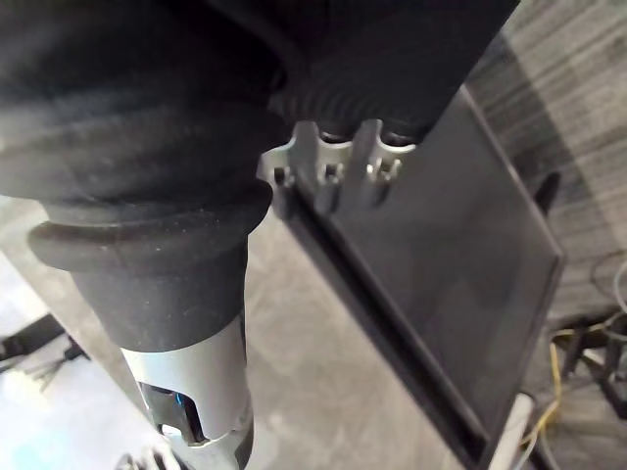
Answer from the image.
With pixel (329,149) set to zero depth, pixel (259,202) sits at -9.2 cm.
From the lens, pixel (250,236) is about 24.0 cm away.
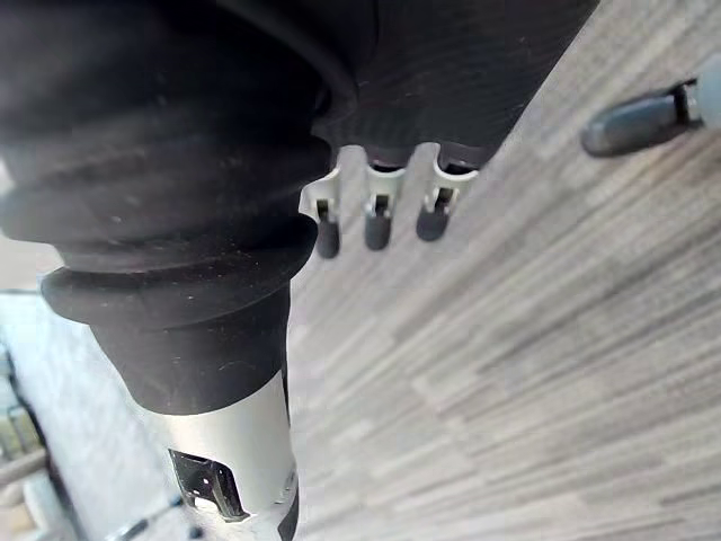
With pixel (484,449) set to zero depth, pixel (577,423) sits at -10.7 cm.
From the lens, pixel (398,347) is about 70.8 cm away.
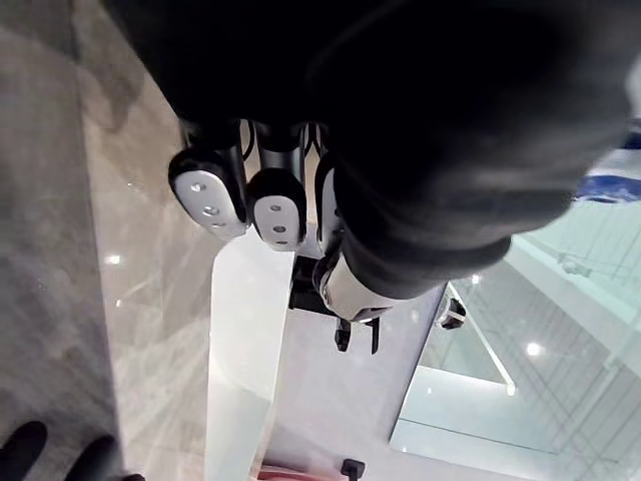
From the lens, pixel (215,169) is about 9.2 cm away.
